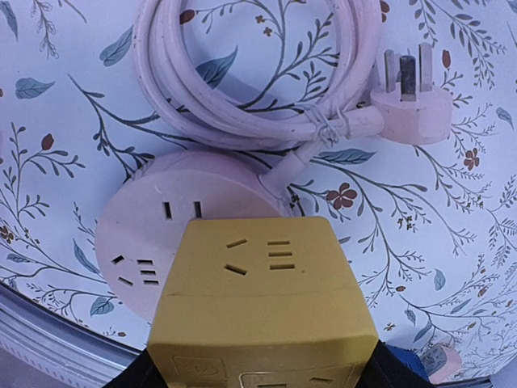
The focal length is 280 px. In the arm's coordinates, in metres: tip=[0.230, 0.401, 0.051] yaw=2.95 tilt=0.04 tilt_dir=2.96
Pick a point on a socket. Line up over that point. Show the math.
Socket: at (187, 186)
Going straight down, the gripper lands at: (256, 243)
Offset right in the picture ≈ -0.026 m
Offset up in the picture ≈ 0.047 m
Picture right, in the arm's axes = (cos(yaw), sin(yaw)) = (cos(2.95), sin(2.95)) = (-0.982, 0.190)
Picture up, in the arm's axes = (-sin(yaw), cos(yaw)) = (-0.190, -0.982)
Move = offset right · picture right + offset up · picture up = -0.026 · (-0.982, 0.190) + 0.047 · (-0.190, -0.982) = (0.017, -0.051) m
Target = tip + move = (0.230, 0.401) + (0.017, -0.051) = (0.247, 0.350) m
Length of the move = √(0.017² + (-0.051)²) = 0.054 m
Lined up to begin with (within 0.02 m)? 0.054 ≥ 0.02, so no
